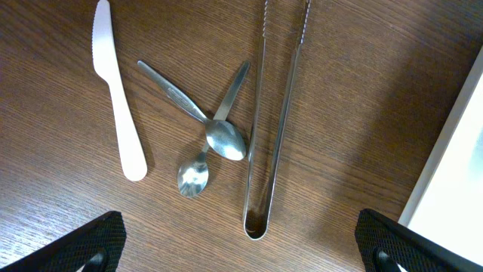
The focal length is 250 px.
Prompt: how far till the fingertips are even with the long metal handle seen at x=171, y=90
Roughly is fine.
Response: Around 15 cm to go.

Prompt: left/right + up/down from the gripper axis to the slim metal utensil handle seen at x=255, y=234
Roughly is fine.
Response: Shift 1 cm right and 11 cm down.

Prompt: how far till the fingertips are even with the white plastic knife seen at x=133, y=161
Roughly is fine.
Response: Around 12 cm to go.

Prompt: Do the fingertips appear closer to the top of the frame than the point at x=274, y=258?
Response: Yes.

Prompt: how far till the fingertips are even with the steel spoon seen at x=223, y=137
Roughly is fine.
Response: Around 13 cm to go.

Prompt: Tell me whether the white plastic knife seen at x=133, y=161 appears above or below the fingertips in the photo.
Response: The white plastic knife seen at x=133, y=161 appears above the fingertips in the photo.

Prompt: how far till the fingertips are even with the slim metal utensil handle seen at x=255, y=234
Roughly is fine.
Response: Around 10 cm to go.

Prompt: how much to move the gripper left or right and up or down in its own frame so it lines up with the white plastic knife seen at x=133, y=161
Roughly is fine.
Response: It's 10 cm left and 5 cm down in the gripper's frame.

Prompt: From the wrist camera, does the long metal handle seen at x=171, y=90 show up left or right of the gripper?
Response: Should be left.

